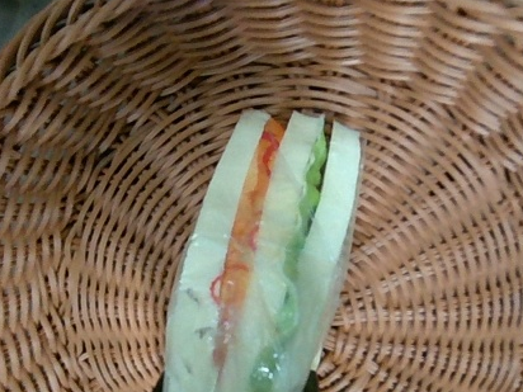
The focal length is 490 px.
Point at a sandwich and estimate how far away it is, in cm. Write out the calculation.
Location: (267, 321)
Edge pixels: (169, 308), (321, 346)
Span in pixels = sqrt((321 - 169)^2 + (346 - 308)^2) = 157 px
Physical span: about 4.7 cm
Depth = focal length * physical span / span in pixels = 490 * 4.7 / 157 = 14.7 cm
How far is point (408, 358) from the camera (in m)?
0.218
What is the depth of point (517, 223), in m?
0.205
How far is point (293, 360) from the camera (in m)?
0.141
